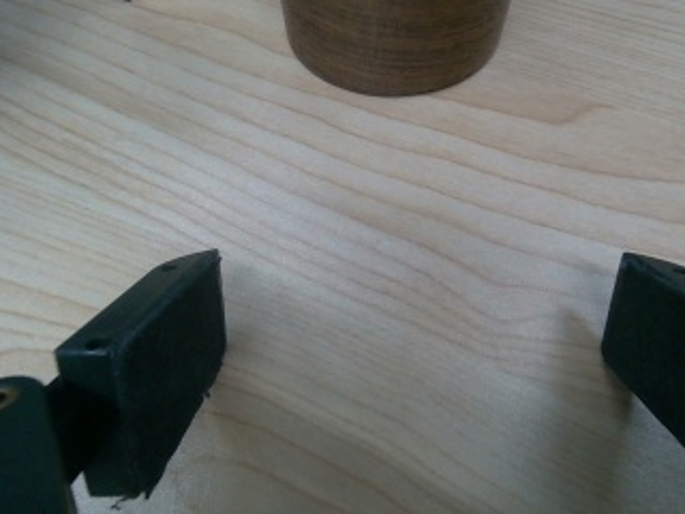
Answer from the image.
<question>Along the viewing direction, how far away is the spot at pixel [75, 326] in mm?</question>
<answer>109 mm</answer>
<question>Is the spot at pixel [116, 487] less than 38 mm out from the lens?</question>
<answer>Nope</answer>
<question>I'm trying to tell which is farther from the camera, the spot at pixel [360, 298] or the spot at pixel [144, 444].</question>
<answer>The spot at pixel [360, 298]</answer>
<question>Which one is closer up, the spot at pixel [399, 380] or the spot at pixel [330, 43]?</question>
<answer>The spot at pixel [399, 380]</answer>
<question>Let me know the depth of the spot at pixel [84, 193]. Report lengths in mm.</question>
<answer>126 mm</answer>
